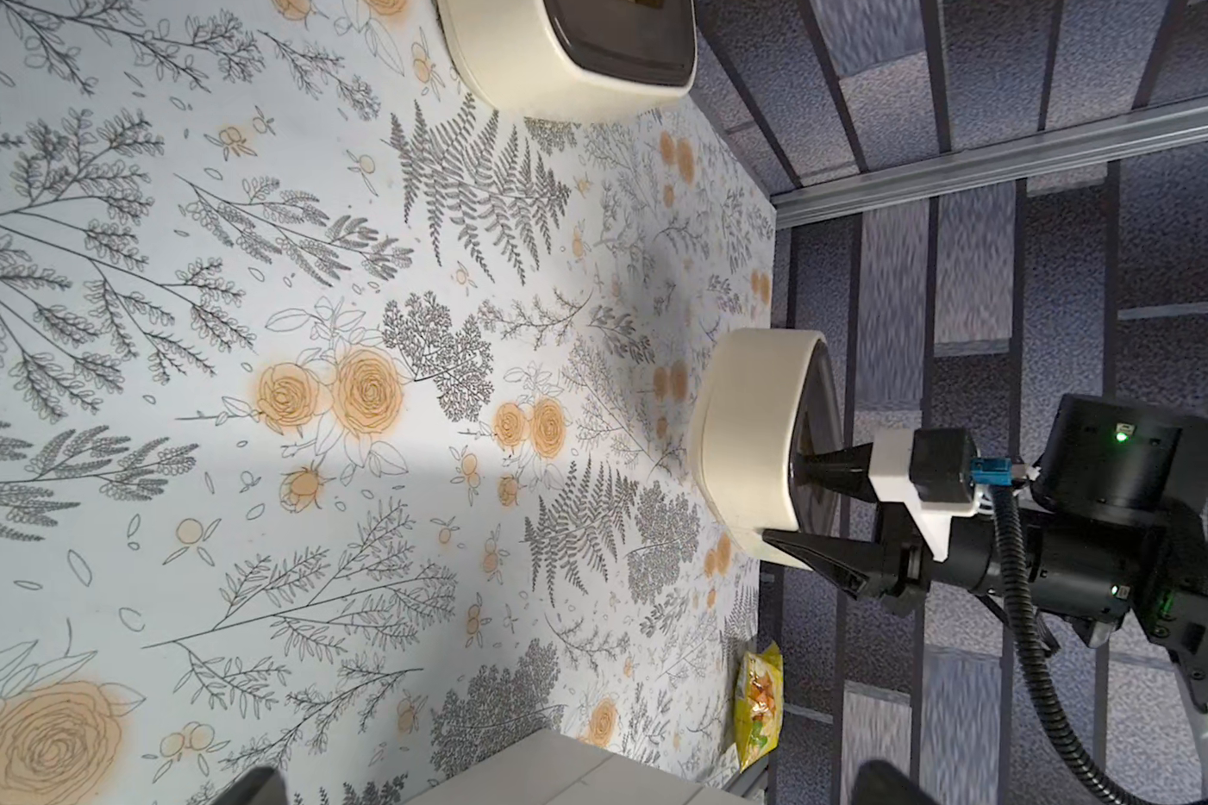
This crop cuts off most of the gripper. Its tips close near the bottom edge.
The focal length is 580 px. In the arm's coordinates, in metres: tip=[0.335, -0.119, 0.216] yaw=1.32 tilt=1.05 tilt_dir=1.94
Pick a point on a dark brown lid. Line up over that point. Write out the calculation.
Dark brown lid: pixel (559, 26)
Spot straight below the gripper: (114, 631)
Gap right in the picture ~ 0.148 m
Gap up in the picture ~ 0.264 m
Picture right, in the arm's axes = (cos(yaw), sin(yaw)) = (cos(1.32), sin(1.32)) = (0.248, 0.969)
Picture up, in the arm's axes = (-sin(yaw), cos(yaw)) = (-0.969, 0.248)
Move = gap right * picture right + gap up * picture up = 0.148 * (0.248, 0.969) + 0.264 * (-0.969, 0.248) = (-0.219, 0.209) m
New position = tip + move = (0.335, -0.119) + (-0.219, 0.209) = (0.116, 0.090) m
Distance to move = sqrt((-0.219)**2 + 0.209**2) = 0.303 m
Lined up before moving (within 0.02 m)? 0.303 >= 0.02, so no
